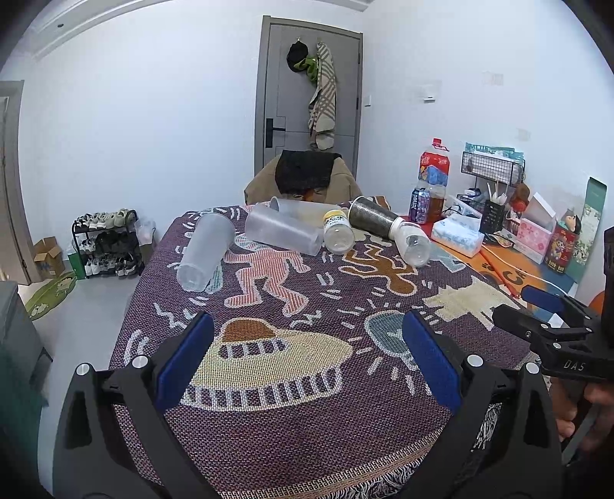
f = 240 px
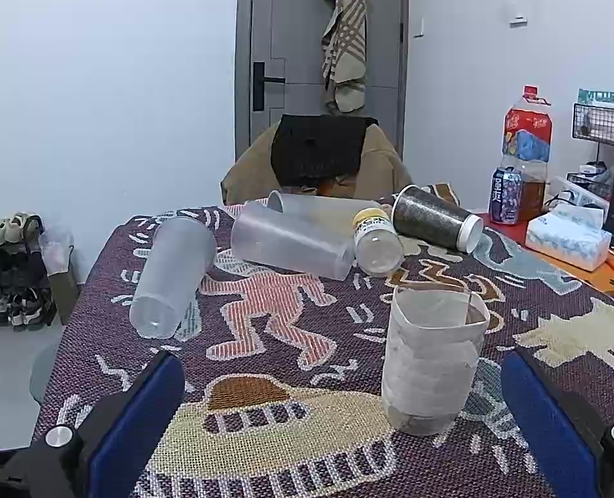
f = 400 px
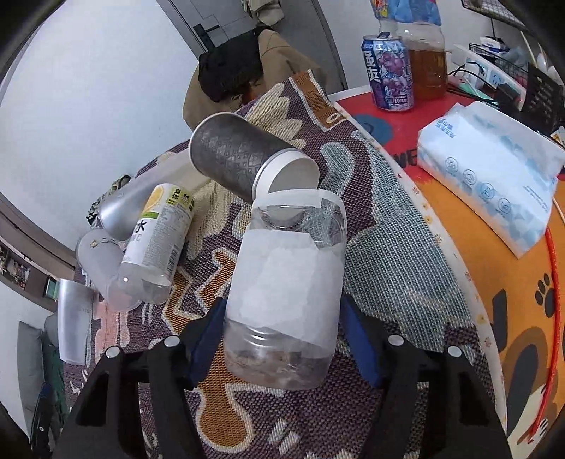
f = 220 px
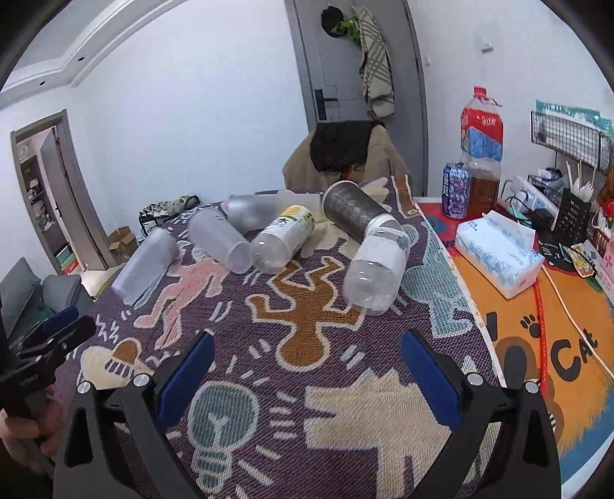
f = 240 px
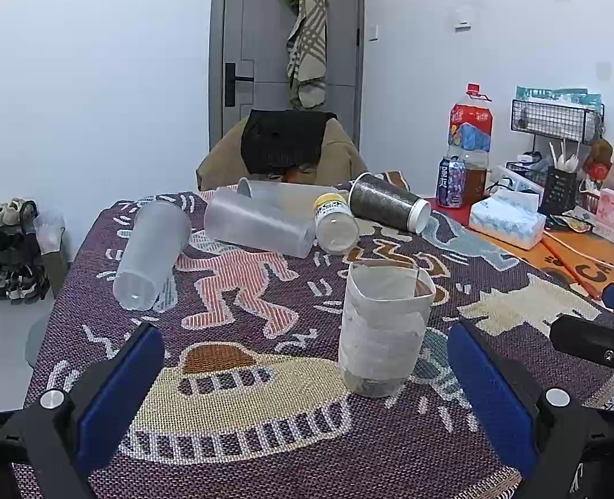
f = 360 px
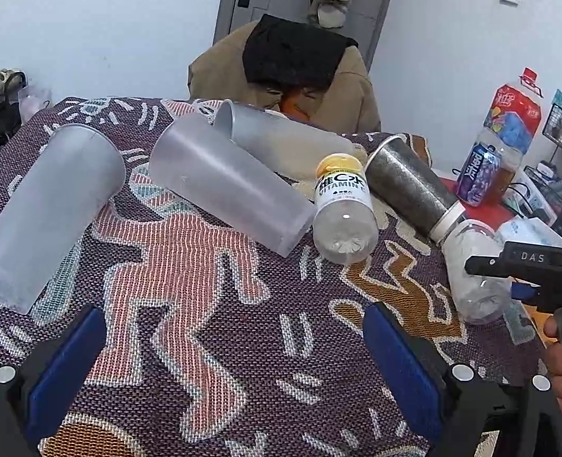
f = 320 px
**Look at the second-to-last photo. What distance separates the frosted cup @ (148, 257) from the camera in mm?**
391 mm from the camera.

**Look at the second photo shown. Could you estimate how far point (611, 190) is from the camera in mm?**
751 mm.

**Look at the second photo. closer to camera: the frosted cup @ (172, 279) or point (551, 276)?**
the frosted cup @ (172, 279)

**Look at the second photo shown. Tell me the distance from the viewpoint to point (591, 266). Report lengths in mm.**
Point (591, 266) sits about 525 mm away.

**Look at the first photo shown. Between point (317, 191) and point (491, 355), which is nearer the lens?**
Point (491, 355) is in front.

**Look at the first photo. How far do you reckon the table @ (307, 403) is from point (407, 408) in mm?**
It's about 105 mm.

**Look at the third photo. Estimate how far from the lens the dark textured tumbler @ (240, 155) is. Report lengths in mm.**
Its depth is about 173 mm.

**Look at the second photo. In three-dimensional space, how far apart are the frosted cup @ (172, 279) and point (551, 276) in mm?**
503 mm

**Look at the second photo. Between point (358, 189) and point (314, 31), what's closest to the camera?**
The closer one is point (358, 189).

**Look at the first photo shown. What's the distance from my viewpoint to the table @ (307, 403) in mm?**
Somewhere near 197 mm.

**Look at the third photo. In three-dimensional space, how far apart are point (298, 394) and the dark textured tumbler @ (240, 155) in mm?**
About 193 mm apart.

